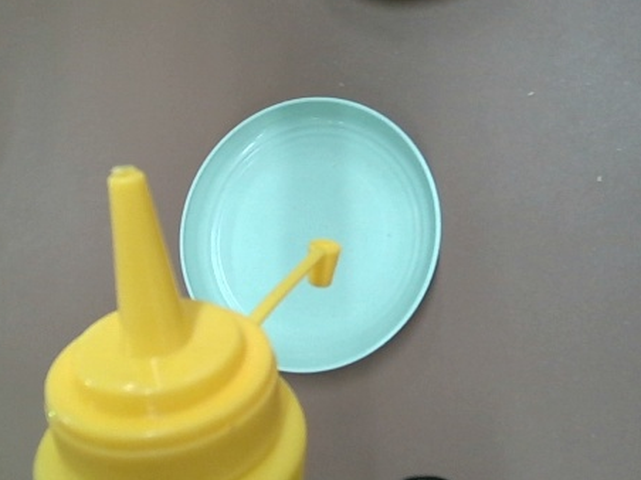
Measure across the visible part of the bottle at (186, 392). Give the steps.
Real span ≈ 4.5 cm
Edge pixels: (48, 374), (300, 407)
Span in pixels = sqrt((300 - 48)^2 + (407 - 374)^2) = 254 px
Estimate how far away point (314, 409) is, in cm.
40.0
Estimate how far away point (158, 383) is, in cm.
8.5
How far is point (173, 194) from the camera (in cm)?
47.8
